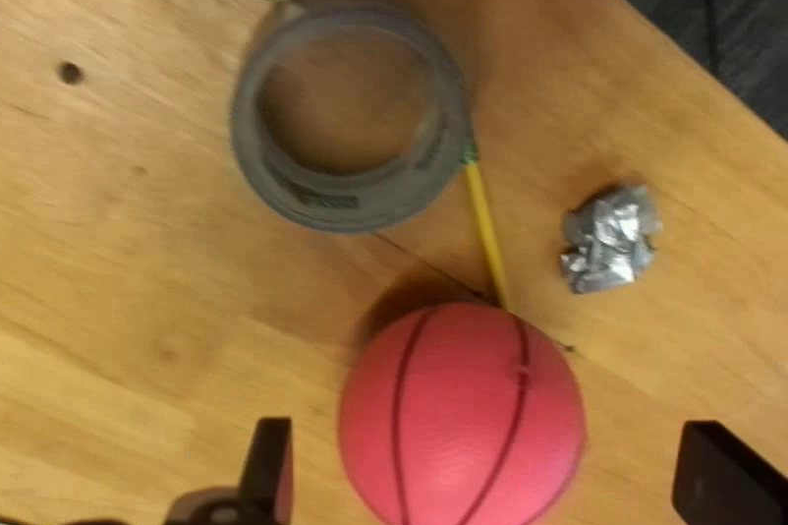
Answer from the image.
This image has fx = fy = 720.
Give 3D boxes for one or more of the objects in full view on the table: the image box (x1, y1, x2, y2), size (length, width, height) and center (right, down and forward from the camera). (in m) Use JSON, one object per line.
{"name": "crumpled silver foil", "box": [561, 186, 660, 294], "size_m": [0.052, 0.037, 0.024], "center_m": [0.102, -0.012, 0.362]}

